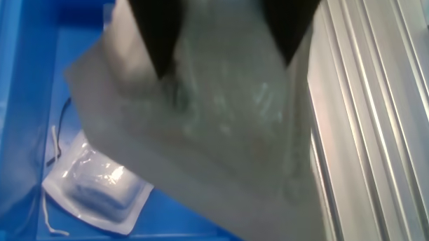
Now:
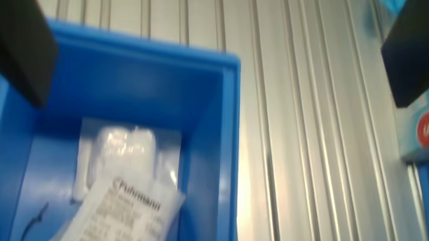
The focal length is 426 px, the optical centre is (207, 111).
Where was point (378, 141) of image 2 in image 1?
[403, 13]
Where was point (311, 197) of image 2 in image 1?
[340, 69]
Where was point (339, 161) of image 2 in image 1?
[365, 34]
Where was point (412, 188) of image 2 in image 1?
out of view
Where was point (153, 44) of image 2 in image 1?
out of view
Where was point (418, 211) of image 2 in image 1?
out of view
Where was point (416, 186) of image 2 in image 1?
out of view
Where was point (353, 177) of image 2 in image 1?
[381, 48]
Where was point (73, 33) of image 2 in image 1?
out of view
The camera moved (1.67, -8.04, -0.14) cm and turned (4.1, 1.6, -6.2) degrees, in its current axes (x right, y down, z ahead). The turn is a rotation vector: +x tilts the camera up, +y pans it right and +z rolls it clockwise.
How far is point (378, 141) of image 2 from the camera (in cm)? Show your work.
Same point in image 1: (403, 13)
Lens distortion: small
Corrected for the turn = (403, 13) rotated by (-4.1, -1.6, 6.2) degrees = (394, 66)
Disparity in y = 66 − 141 = -75 px
Pixels from centre = 66 − 111 = -45 px
Depth = (focal length × move down − pixels from centre × move ahead) / disparity = (426 × (-8.04) − (-45) × (-0.14)) / (-75) = (-3425.04 − 6.3) / (-75) = -3431.34 / (-75) = 45.8 cm
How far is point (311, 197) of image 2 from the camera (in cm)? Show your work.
Same point in image 1: (340, 69)
Lens distortion: small
Corrected for the turn = (340, 69) rotated by (-4.1, -1.6, 6.2) degrees = (329, 114)
Disparity in y = 114 − 197 = -83 px
Pixels from centre = 114 − 111 = 3 px
Depth = (focal length × move down − pixels from centre × move ahead) / disparity = (426 × (-8.04) − 3 × (-0.14)) / (-83) = (-3425.04 − (-0.42)) / (-83) = -3424.62 / (-83) = 41.3 cm
